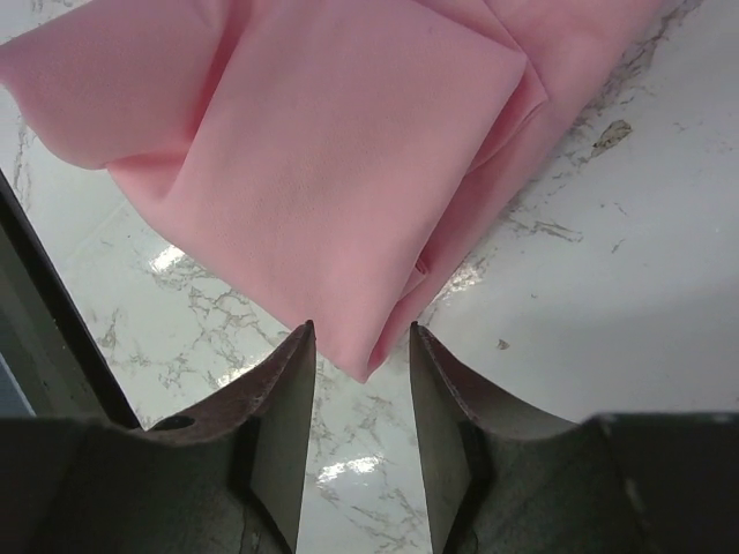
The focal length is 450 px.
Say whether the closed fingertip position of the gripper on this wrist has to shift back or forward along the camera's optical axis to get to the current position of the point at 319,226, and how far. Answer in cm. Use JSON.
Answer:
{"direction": "forward", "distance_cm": 3.7}

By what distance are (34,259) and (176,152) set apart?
26.2cm

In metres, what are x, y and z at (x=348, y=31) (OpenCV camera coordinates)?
(-0.007, -0.090, 0.164)

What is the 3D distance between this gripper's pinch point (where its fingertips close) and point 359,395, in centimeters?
11.2

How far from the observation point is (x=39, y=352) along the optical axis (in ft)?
1.331

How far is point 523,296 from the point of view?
7.66 inches

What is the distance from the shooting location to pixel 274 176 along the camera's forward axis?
0.184 m

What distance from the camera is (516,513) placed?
5.5 centimetres

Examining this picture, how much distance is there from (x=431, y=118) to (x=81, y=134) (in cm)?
13.8

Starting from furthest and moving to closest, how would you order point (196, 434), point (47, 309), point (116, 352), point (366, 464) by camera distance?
1. point (47, 309)
2. point (116, 352)
3. point (366, 464)
4. point (196, 434)

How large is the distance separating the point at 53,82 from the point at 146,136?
0.129ft

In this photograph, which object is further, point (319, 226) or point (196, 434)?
point (319, 226)

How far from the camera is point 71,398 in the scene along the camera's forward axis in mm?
403

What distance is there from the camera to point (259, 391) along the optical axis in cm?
9.3

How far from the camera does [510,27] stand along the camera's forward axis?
0.511 ft

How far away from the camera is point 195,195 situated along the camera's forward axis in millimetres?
198

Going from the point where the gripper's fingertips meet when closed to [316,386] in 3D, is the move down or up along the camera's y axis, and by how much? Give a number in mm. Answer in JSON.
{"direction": "down", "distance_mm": 43}

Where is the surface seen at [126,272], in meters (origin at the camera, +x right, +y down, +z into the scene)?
(-0.172, -0.004, 0.320)

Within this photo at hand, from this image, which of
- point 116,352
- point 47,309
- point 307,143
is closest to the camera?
point 307,143

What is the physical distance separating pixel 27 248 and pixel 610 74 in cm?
43.4

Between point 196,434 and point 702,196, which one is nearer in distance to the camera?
point 196,434

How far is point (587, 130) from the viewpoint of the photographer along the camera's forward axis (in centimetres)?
16.6

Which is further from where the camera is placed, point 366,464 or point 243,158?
point 366,464

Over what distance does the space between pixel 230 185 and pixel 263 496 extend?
0.143m

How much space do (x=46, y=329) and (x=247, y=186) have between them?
12.50 inches

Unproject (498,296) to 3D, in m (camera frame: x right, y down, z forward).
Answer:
(0.058, 0.008, 0.200)

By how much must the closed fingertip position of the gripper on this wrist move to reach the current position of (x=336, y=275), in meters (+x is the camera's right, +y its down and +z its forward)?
(-0.011, -0.022, 0.043)
